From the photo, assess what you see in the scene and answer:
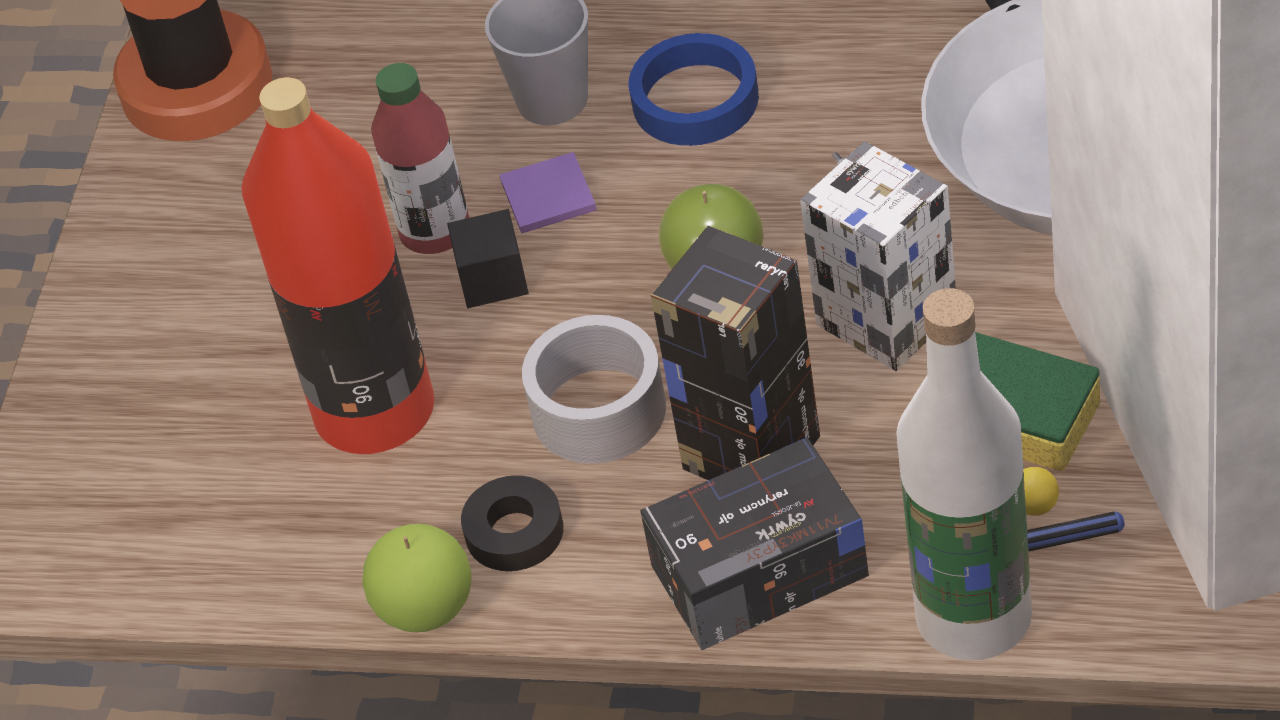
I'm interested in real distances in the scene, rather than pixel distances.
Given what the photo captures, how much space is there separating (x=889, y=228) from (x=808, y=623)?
27.1cm

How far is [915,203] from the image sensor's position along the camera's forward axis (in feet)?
7.24

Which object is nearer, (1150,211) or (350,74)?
(1150,211)

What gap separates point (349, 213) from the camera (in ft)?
6.98

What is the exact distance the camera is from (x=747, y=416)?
2152mm

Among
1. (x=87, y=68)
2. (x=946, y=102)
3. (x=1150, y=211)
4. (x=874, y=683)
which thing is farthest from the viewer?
(x=87, y=68)

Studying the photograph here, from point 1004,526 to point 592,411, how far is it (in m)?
0.34

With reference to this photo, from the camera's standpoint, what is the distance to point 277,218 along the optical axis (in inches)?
83.57

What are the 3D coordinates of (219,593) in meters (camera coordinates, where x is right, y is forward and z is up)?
(-0.287, 2.230, -0.159)

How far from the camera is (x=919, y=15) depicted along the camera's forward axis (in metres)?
2.52

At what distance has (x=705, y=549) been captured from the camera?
2.12m

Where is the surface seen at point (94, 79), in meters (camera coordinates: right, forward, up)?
(-0.655, 3.929, 0.337)

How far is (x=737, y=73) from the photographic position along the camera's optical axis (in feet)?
8.17

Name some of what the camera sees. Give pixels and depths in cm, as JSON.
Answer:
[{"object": "bottle", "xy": [963, 495], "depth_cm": 198.7}]

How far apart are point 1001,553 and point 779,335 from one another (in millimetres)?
215

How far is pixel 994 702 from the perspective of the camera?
3.18 meters

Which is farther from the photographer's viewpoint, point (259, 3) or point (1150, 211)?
point (259, 3)

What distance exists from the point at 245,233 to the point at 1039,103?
601mm
